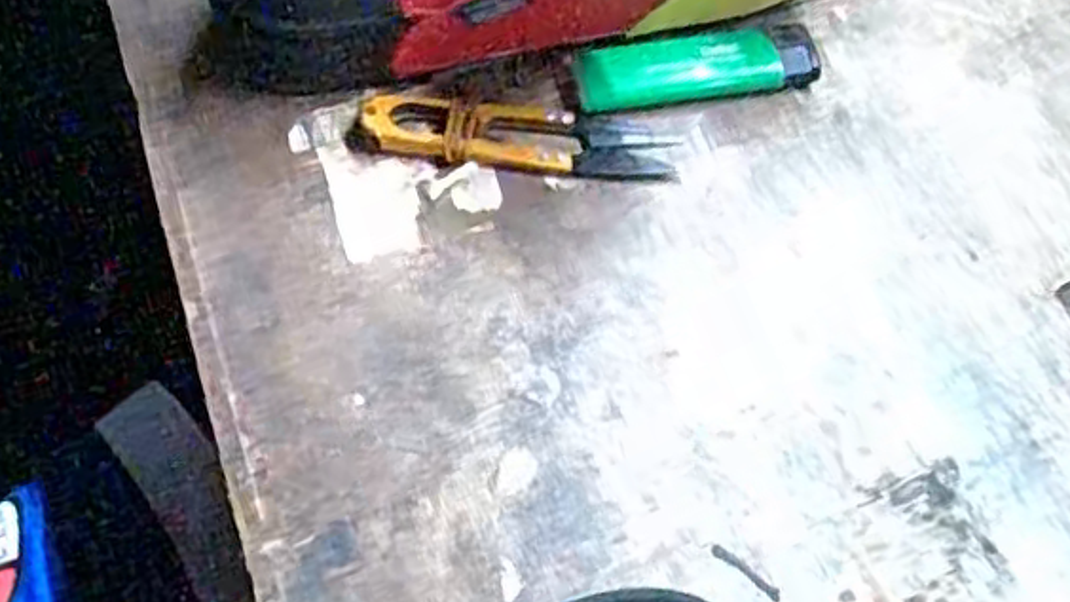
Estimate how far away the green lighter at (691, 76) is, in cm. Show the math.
Endpoints: (563, 87), (818, 51)
Real size: about 8.6 cm
Size in the image = sqrt((818 - 563)^2 + (87 - 51)^2) = 258 px
Focal length: about 1060 px
Distance = focal length * real size / size in the image = 1060 * 8.6 / 258 = 35.3 cm
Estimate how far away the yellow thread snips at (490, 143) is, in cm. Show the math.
Endpoints: (344, 135), (676, 171)
Real size: about 10.8 cm
Size in the image = sqrt((676 - 344)^2 + (171 - 135)^2) = 334 px
Distance = focal length * real size / size in the image = 1060 * 10.8 / 334 = 34.3 cm
